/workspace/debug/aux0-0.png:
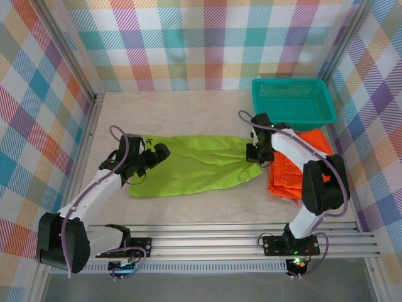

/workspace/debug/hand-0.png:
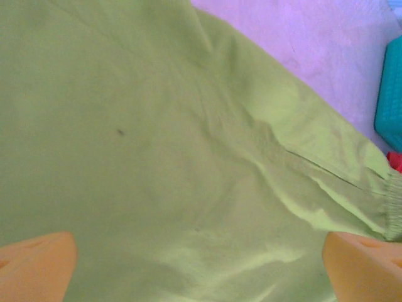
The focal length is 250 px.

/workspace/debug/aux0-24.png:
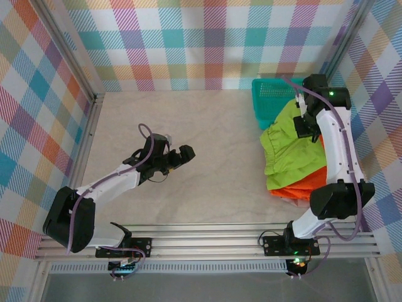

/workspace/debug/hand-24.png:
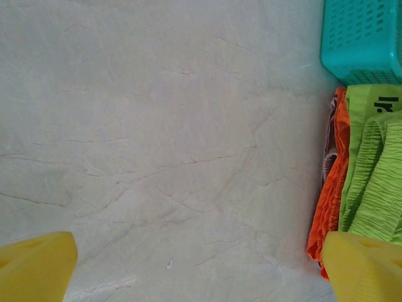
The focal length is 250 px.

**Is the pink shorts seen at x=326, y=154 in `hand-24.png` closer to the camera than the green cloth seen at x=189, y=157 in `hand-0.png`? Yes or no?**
no

